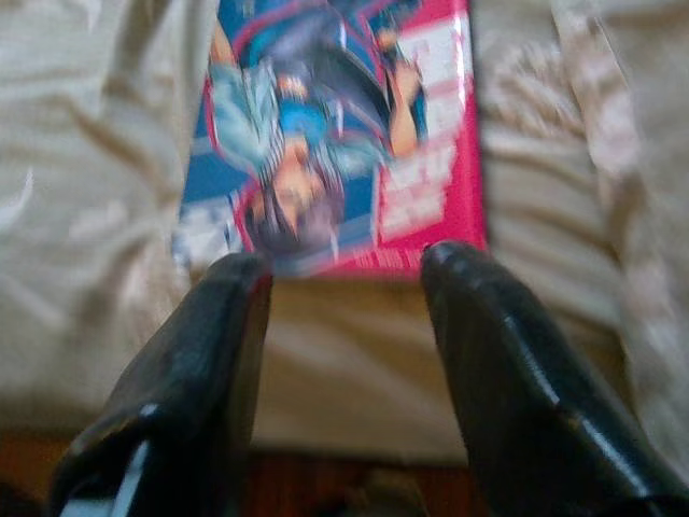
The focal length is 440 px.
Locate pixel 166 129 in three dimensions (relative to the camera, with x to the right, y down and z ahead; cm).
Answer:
(-10.3, -7.2, 25.4)

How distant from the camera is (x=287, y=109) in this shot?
9.35 inches

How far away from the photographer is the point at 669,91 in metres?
0.17

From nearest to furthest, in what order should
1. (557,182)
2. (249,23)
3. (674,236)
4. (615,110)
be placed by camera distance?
1. (674,236)
2. (615,110)
3. (557,182)
4. (249,23)

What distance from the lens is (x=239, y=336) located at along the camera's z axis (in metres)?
0.07

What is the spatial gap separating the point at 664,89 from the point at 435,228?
106 mm

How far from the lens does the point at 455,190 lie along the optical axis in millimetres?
212

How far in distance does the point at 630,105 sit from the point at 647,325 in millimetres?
93

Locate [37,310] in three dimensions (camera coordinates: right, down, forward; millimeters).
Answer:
(-165, 32, 234)

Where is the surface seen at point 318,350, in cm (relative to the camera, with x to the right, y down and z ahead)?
(-1.1, 4.9, 21.3)

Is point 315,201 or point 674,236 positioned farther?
point 315,201

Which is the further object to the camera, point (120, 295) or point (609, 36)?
point (120, 295)

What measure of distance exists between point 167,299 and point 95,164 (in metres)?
0.10

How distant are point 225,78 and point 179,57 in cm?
4.5

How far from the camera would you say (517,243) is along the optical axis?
0.686 feet

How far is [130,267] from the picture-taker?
0.23 metres

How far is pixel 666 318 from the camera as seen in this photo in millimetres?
157

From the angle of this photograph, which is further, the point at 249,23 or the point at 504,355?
the point at 249,23

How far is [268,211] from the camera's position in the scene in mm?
223

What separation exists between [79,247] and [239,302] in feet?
0.70

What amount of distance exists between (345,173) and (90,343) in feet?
0.53

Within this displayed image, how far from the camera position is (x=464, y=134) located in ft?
0.72

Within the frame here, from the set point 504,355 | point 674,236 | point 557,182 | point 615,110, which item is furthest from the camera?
point 557,182
